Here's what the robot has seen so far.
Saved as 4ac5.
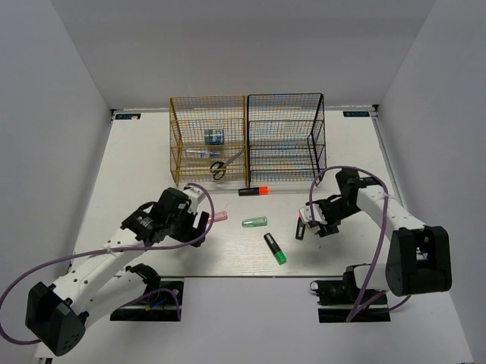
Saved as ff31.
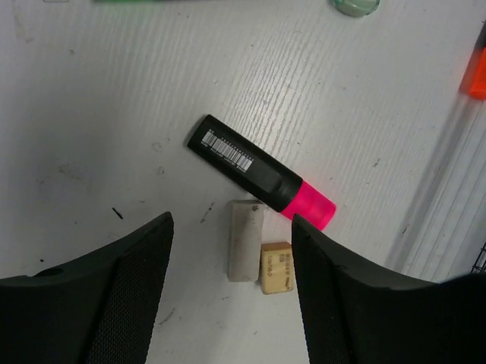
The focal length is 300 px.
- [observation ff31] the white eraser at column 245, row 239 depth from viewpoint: 0.196 meters
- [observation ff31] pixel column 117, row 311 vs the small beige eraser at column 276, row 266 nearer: pixel column 117, row 311
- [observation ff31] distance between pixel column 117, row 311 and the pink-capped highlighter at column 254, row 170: 0.116 meters
